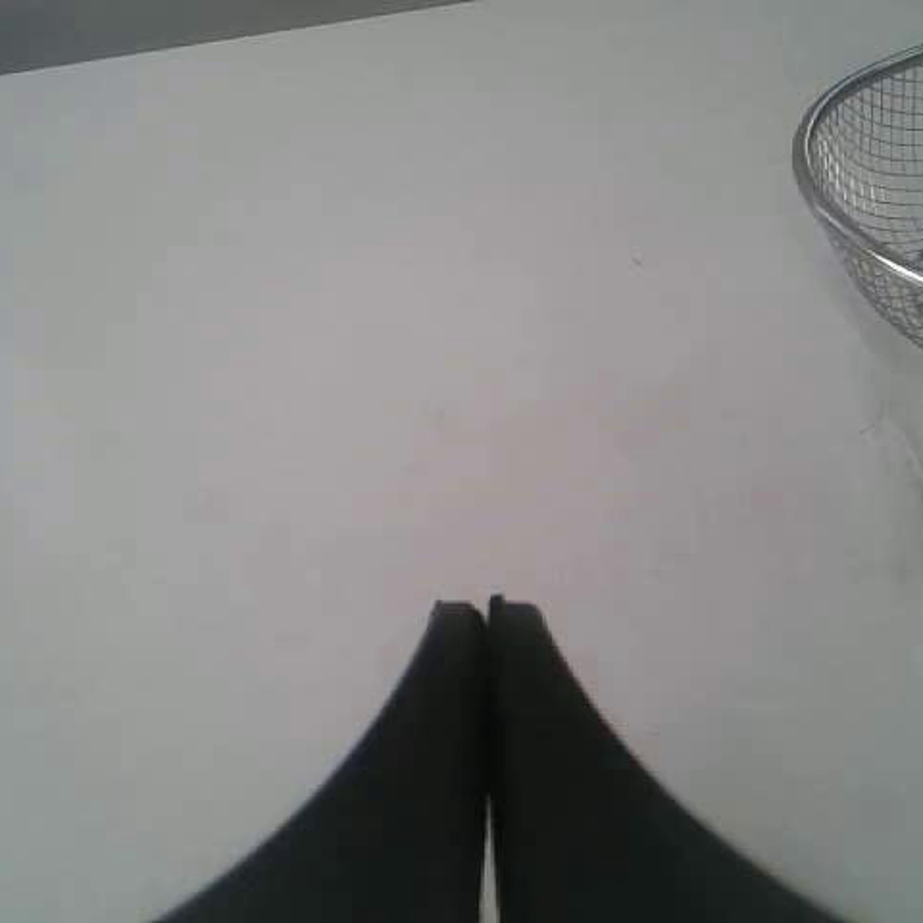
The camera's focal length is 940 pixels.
<question>From the fingertips, how would one move along the gripper's axes to arrive at the basket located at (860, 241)? (in cm)</question>
<answer>12.2 cm to the right, 1.8 cm up and 20.5 cm forward in the hand's frame.</answer>
